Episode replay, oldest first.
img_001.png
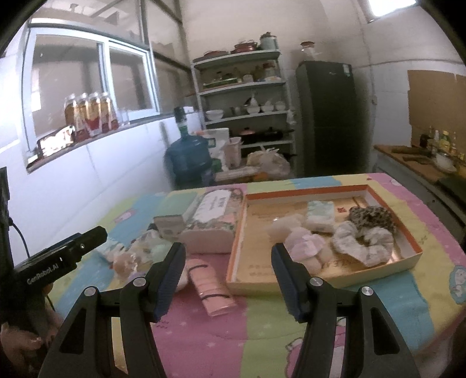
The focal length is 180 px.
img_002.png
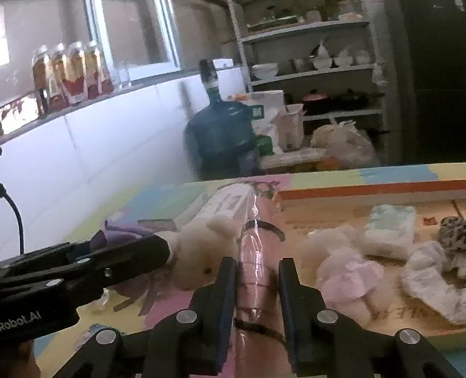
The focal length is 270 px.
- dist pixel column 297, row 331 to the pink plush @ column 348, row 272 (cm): 14.9
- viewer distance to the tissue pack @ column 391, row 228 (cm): 23.4
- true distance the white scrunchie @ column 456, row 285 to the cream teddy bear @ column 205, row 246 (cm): 22.0
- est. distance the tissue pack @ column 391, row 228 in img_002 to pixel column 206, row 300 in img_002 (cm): 22.2
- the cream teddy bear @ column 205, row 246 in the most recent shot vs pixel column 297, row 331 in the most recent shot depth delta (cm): 7.6
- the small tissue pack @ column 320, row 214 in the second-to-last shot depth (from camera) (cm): 28.4
